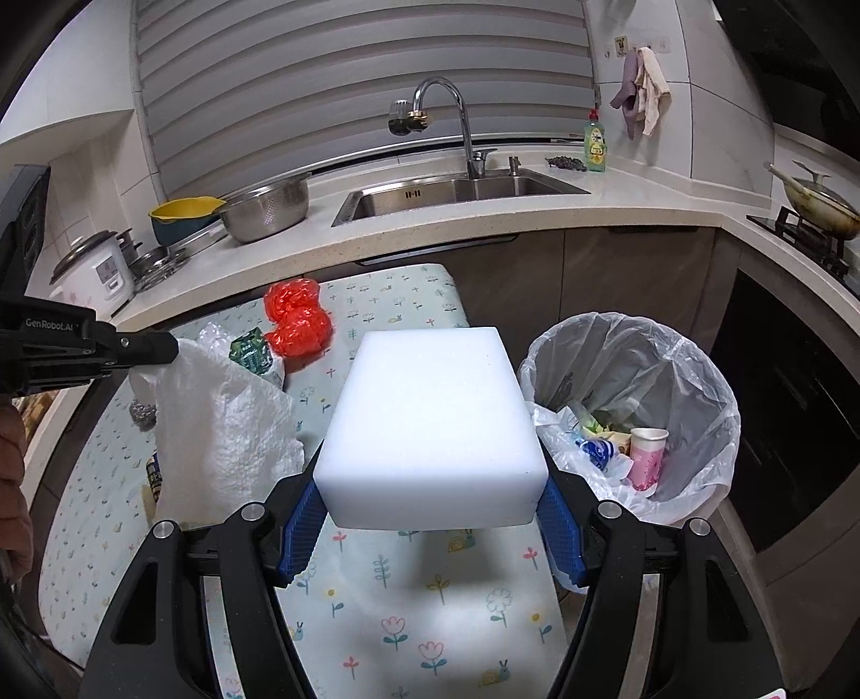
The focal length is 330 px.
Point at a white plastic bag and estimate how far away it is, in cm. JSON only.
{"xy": [226, 431], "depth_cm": 18.4}
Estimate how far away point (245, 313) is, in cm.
53.3
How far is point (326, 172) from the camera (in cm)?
94.9
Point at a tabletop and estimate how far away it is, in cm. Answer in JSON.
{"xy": [430, 608], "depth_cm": 16.6}
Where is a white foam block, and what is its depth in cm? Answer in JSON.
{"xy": [430, 424], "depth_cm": 10.5}
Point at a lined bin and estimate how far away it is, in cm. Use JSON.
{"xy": [633, 376], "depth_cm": 38.7}
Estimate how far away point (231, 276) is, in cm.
52.3
